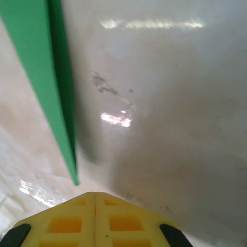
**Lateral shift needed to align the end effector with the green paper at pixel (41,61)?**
left by 2.3 cm

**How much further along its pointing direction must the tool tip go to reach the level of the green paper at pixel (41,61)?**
approx. 1.9 cm

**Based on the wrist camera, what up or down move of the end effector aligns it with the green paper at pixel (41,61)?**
up by 6.0 cm

